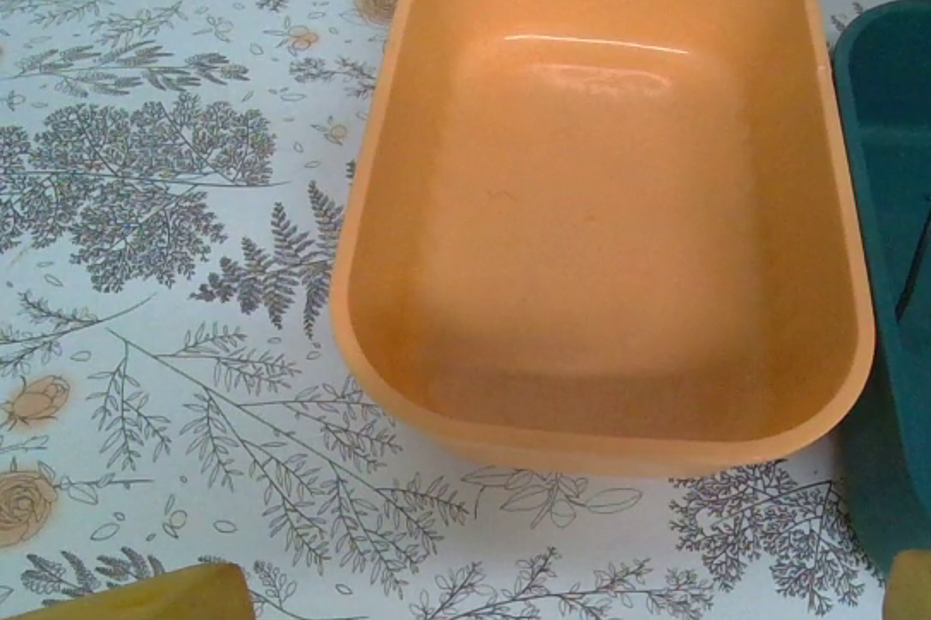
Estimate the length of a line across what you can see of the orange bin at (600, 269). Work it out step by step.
Physical size ≈ 16.2 cm
Opposite edges: (348, 206), (852, 206)
Size in the image = 852 − 348 = 504 px
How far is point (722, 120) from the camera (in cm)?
31.5
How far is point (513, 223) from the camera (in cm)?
28.4
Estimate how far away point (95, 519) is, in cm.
22.5
